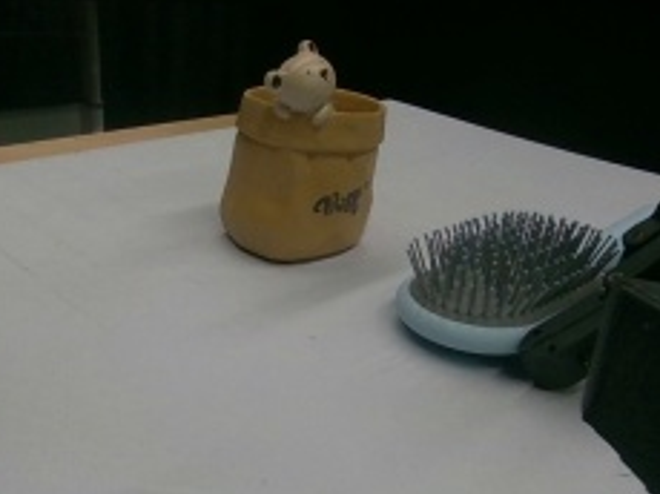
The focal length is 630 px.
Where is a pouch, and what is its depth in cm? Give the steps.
Location: (302, 170)
Opposite edges: (230, 162), (372, 186)
Size in pixels = sqrt((372 - 230)^2 + (186 - 162)^2) = 144 px
Physical size: about 7.6 cm
Depth = focal length * physical size / size in pixels = 630 * 7.6 / 144 = 33.2 cm
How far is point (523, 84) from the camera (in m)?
0.736
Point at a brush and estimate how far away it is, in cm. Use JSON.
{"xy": [500, 274], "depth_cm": 27.4}
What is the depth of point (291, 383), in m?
0.247
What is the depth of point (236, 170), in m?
0.328
